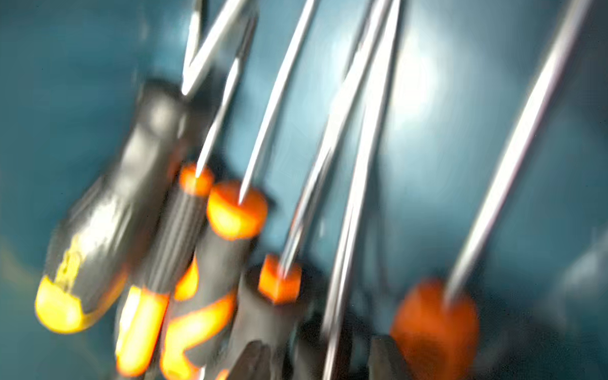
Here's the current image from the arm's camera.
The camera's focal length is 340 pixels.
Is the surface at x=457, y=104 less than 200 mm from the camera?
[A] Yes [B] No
A
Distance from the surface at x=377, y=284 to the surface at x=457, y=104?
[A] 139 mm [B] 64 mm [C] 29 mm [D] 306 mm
B
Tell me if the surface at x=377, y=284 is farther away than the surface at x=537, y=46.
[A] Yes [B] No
A
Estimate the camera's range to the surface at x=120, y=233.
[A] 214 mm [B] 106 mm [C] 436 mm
B
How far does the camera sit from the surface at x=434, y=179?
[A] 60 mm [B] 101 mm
B
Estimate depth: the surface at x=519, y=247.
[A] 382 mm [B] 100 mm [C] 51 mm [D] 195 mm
B
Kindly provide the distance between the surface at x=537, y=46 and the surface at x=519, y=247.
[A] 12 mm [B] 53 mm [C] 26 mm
B
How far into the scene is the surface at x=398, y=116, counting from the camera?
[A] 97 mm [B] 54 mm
A
